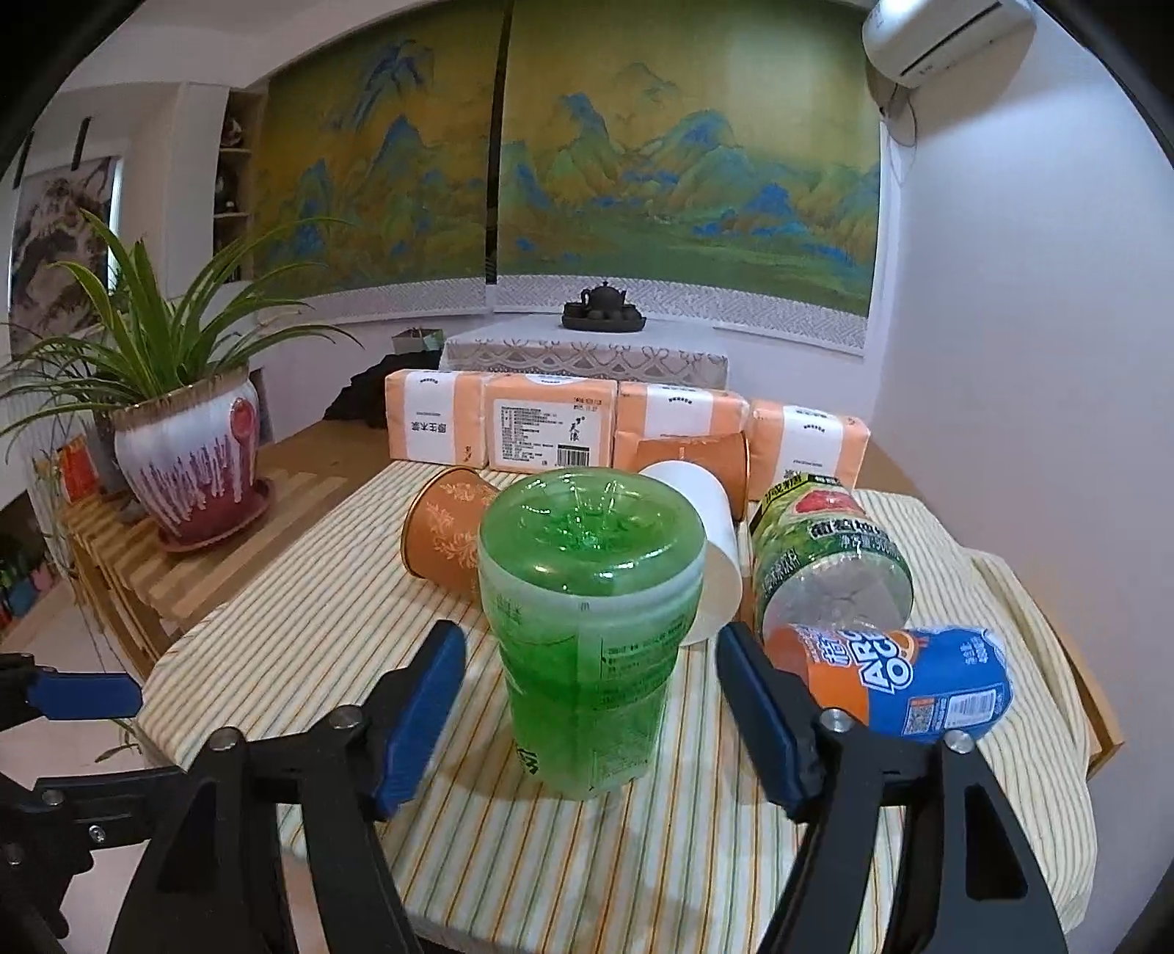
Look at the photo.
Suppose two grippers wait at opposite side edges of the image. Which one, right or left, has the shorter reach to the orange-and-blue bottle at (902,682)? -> right
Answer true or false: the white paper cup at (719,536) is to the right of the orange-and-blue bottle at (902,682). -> false
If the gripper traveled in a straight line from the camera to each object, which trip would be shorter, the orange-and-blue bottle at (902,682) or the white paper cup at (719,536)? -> the orange-and-blue bottle
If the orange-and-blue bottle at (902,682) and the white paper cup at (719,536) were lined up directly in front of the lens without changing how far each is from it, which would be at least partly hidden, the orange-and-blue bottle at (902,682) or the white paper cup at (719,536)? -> the white paper cup
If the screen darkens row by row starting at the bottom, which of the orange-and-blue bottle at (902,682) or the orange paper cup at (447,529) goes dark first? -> the orange-and-blue bottle
